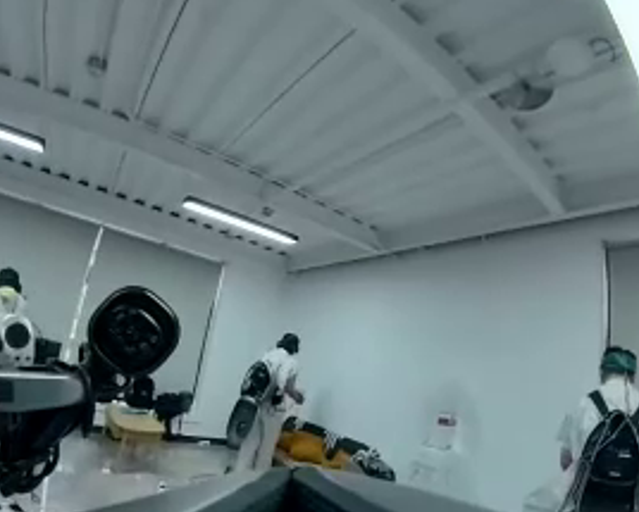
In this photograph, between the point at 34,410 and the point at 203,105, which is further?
the point at 203,105

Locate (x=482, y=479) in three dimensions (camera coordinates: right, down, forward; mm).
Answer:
(1351, 1778, 2473)

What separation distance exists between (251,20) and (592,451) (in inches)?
103.05

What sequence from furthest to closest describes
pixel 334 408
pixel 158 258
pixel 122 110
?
1. pixel 158 258
2. pixel 334 408
3. pixel 122 110

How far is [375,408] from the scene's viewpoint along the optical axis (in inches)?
137.96

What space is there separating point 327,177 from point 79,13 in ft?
7.126

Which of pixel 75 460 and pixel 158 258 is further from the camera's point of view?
pixel 158 258

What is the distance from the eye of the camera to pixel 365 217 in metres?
3.735

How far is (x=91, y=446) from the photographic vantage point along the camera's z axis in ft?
10.123

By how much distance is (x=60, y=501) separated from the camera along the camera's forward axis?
187.2 centimetres

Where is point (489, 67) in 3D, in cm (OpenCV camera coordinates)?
(89.5, -99.0, 171.1)

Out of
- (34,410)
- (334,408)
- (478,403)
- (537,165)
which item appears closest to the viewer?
(34,410)

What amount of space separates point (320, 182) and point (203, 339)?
9.539 feet

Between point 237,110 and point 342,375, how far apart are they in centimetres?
301.5

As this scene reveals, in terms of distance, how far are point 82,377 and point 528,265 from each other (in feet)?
10.745

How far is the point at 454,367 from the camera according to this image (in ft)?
9.985

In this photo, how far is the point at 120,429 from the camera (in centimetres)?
286.5

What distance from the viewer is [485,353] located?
9.460 feet

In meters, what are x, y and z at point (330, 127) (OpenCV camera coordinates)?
(0.080, -0.889, 2.432)

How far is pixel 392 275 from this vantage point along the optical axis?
396.6 centimetres

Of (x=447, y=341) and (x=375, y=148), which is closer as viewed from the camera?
(x=375, y=148)

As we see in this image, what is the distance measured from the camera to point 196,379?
461.3cm

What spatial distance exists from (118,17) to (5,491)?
2.241m
